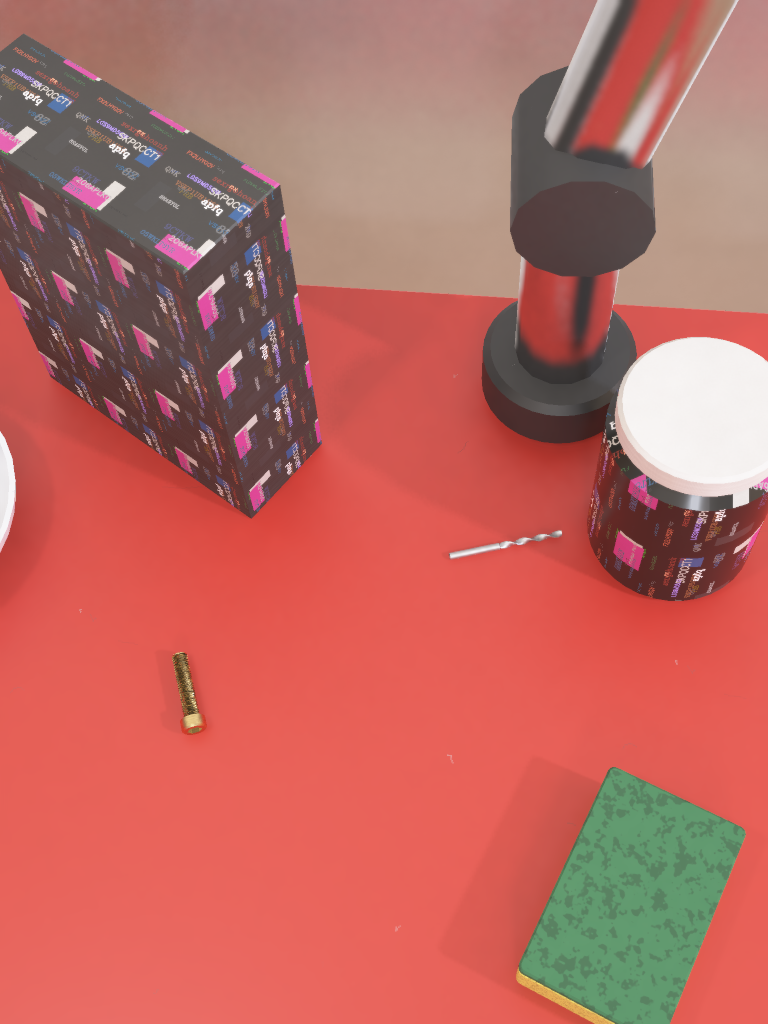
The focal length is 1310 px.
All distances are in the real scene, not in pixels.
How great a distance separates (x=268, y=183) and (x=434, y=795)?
0.953 ft

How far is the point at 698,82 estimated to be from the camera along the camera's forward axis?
746 millimetres

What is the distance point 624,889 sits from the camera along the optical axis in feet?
1.855

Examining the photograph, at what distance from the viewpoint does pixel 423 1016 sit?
1.879 feet

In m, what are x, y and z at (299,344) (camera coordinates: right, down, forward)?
(-0.041, -0.081, 0.632)

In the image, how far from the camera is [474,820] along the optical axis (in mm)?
614

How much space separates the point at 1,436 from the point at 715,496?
36.1 cm

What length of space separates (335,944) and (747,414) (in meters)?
0.299

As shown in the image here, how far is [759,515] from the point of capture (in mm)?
600

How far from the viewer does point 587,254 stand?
58.1 cm

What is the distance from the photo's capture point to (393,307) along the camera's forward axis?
76.1 centimetres

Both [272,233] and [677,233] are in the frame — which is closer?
[272,233]

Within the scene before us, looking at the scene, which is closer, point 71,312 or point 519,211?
point 519,211

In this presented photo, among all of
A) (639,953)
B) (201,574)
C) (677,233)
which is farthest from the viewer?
(677,233)

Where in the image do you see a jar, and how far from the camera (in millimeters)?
(682, 469), 563 millimeters

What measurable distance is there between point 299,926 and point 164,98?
498 mm

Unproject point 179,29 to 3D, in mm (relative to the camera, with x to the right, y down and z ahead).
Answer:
(-118, -278, 755)

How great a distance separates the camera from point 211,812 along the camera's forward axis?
621mm
